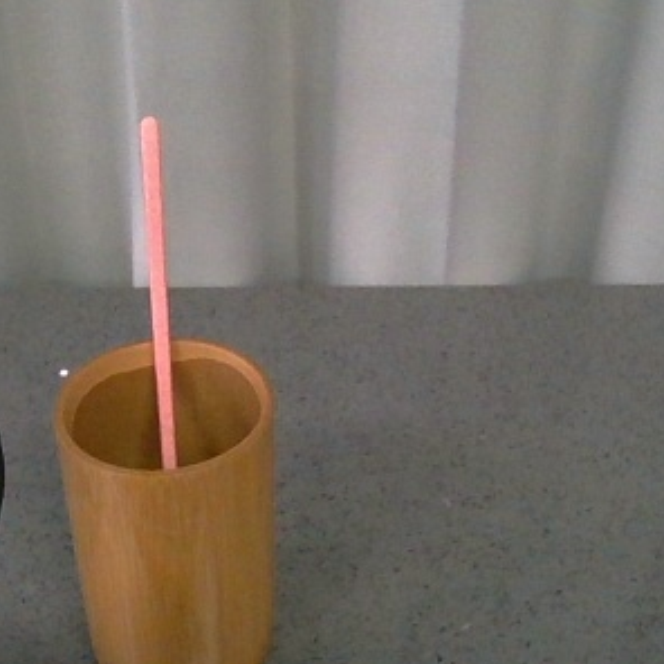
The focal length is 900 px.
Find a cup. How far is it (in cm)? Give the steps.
Pixel: (171, 543)
Opposite edges: (71, 525), (271, 522)
Size in the image = √((271 − 71)² + (525 − 522)²) = 200 px
Physical size ≈ 7.6 cm
Depth = focal length × physical size ÷ size in the image = 900 × 7.6 ÷ 200 = 34.2 cm
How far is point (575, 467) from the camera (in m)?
0.489
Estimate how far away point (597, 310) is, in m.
0.620
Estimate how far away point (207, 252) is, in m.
0.644
